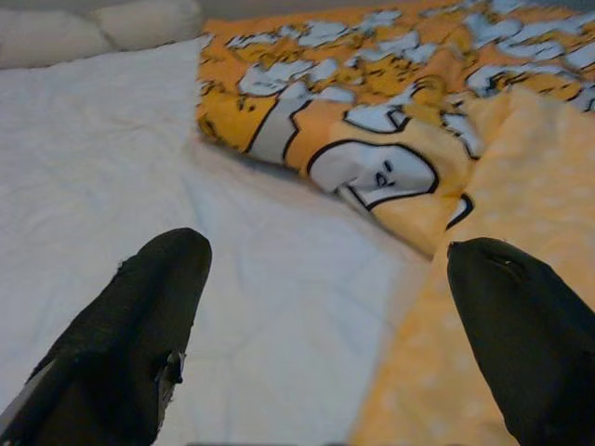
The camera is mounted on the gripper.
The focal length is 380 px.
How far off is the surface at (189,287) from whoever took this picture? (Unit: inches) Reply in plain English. 3.5 inches.
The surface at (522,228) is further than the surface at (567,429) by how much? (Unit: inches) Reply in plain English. I'd say 8.2 inches.
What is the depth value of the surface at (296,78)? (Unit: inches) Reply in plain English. Roughly 26.3 inches from the viewpoint.
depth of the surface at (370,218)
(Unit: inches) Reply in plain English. Roughly 14.5 inches from the viewpoint.
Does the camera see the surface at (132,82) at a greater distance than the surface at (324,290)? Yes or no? Yes.
